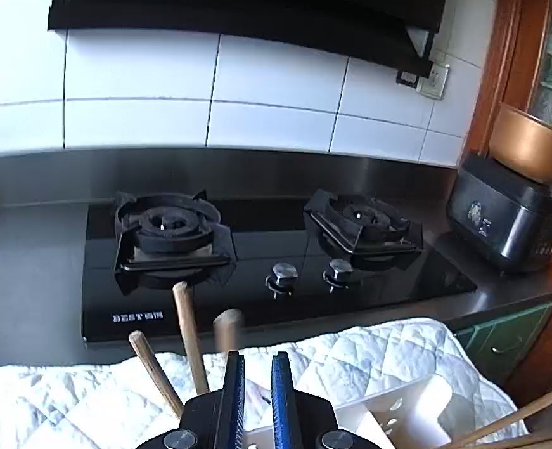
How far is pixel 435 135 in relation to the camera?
1.128m

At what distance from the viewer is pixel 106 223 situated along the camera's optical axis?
71.4 cm

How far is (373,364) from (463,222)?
1.917 feet

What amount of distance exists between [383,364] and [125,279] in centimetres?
39.7

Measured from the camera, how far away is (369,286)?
26.77 inches

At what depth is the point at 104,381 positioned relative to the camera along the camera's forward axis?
1.229ft

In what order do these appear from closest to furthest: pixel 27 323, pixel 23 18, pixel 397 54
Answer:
pixel 27 323, pixel 23 18, pixel 397 54

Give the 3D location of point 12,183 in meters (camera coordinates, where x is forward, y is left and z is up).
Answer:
(0.711, 0.568, 0.104)

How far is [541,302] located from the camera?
800 millimetres

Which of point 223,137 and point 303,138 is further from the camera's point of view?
point 303,138

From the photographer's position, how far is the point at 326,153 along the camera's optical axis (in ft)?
3.250

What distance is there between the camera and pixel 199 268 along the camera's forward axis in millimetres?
635

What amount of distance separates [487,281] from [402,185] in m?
0.429

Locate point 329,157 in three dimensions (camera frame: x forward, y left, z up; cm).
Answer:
(99.7, -13.7, 17.4)

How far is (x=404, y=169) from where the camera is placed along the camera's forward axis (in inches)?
43.63

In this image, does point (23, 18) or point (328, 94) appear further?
point (328, 94)

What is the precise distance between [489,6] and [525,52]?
184 millimetres

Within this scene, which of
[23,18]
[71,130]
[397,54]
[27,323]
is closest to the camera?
[27,323]

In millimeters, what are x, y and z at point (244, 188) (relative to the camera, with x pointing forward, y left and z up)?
(948, 75, 87)

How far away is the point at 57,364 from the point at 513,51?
1373 millimetres

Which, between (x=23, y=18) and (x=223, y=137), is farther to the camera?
(x=223, y=137)

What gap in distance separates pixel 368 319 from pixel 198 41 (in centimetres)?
65.1

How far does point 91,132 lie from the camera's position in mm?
771
